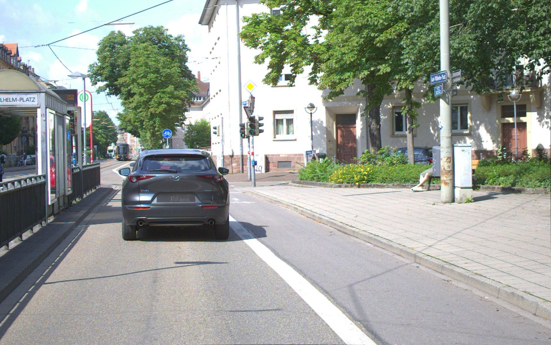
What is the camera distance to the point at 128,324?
8.64 m

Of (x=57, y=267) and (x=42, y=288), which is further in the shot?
(x=57, y=267)

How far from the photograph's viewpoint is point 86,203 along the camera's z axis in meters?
26.2

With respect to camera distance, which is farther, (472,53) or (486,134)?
(486,134)

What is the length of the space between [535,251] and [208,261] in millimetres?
4379

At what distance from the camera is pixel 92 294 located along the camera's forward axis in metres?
10.5

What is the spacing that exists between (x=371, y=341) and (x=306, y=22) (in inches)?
1579

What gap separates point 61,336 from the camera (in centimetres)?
820

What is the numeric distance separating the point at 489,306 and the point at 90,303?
13.1 feet

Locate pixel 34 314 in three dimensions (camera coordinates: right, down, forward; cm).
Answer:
(-222, 134, 911)

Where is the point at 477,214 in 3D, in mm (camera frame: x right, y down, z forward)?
(4051, 888, 19512)

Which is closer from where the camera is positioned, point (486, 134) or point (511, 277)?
point (511, 277)

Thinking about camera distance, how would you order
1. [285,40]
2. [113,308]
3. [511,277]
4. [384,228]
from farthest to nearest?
1. [285,40]
2. [384,228]
3. [511,277]
4. [113,308]

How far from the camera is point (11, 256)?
1323 centimetres

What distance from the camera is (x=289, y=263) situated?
43.5 feet

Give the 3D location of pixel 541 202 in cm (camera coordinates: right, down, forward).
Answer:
(588, 73, 2159)

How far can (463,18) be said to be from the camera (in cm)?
2755

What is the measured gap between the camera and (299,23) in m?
51.2

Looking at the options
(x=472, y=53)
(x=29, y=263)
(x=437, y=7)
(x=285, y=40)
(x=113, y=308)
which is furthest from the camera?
(x=285, y=40)

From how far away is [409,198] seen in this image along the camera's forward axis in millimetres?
25496

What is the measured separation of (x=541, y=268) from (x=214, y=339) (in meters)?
5.02

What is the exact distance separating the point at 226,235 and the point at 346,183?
56.7ft

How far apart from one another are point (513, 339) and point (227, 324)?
8.05 ft
